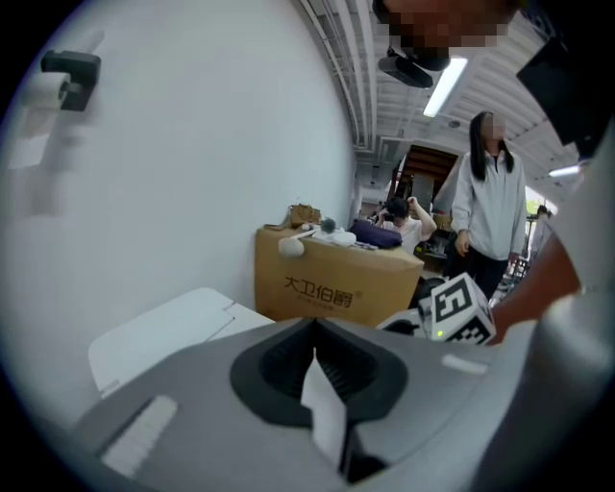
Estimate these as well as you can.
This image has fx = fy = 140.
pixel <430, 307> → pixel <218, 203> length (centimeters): 72
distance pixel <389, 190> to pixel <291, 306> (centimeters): 488
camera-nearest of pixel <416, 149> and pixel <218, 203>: pixel <218, 203>
